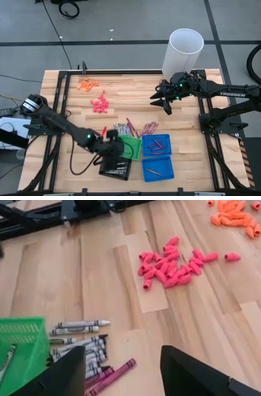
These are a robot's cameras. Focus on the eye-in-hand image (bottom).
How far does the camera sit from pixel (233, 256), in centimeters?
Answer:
45.4 cm
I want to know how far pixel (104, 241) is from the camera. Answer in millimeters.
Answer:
551 mm
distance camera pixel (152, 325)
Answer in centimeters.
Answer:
39.7 cm
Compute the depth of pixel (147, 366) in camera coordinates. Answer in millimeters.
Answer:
356 mm
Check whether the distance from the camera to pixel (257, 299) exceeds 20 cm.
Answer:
yes
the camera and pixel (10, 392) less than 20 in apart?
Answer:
yes
